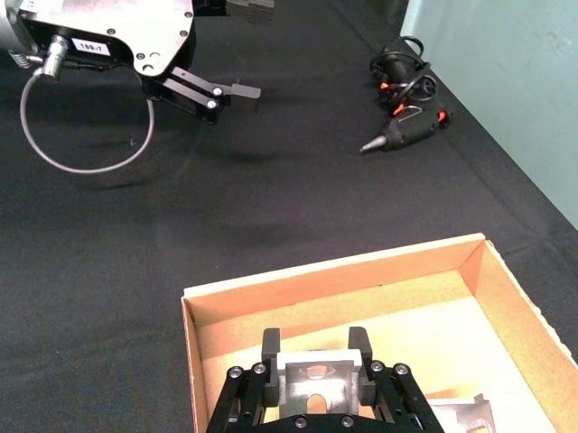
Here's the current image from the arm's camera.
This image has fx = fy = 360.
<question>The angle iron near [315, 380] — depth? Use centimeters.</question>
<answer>14.5 cm</answer>
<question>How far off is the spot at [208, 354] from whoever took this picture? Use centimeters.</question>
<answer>21.4 cm</answer>
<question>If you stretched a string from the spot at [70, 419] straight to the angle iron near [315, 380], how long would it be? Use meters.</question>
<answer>0.141 m</answer>
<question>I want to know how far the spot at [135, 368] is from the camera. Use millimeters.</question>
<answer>207 mm</answer>
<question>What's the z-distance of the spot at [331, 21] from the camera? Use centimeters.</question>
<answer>50.6 cm</answer>
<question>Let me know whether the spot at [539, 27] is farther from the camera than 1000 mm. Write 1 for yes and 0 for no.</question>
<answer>0</answer>
